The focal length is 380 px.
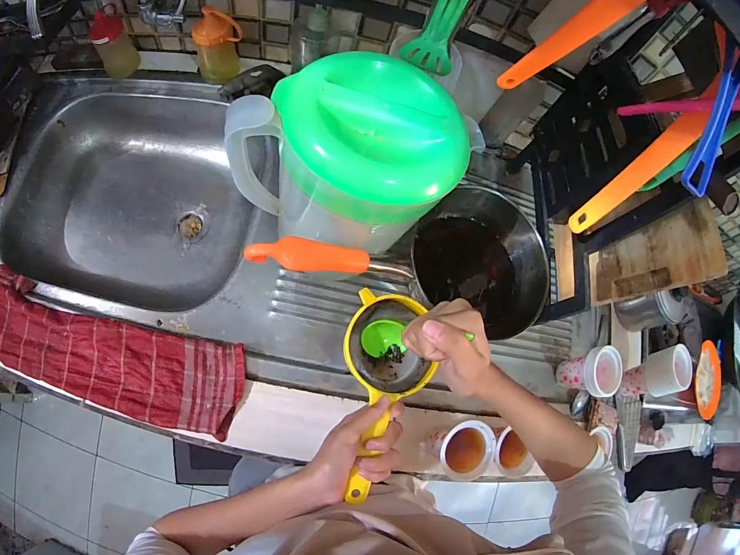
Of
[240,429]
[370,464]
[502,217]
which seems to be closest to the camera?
[370,464]

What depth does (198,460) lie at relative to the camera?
111.0 cm

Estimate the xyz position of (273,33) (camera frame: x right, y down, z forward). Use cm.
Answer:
(-13.8, -39.3, 49.7)

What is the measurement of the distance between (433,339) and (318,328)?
0.248 meters

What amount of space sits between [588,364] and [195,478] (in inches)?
47.99

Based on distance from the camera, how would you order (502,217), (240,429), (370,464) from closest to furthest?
(370,464)
(240,429)
(502,217)

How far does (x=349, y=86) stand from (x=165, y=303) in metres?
0.463

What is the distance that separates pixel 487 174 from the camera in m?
0.620

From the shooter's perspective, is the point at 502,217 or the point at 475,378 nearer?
the point at 475,378

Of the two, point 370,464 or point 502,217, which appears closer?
point 370,464

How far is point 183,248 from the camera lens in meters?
0.579

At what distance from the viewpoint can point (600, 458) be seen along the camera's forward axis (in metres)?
0.317

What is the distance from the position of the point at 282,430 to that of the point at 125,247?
414mm

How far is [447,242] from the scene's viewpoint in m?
0.677

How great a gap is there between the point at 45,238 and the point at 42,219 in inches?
1.59

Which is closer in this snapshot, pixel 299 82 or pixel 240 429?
pixel 299 82

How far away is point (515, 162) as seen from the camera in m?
0.633

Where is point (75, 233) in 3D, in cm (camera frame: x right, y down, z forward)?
(-52.1, -8.4, 52.1)

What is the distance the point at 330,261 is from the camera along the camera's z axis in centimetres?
32.5

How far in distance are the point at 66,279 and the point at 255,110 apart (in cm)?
49.6

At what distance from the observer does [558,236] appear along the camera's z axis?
489 mm

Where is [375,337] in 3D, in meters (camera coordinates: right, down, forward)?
(0.007, 0.066, 0.413)

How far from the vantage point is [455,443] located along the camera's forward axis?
1.459ft
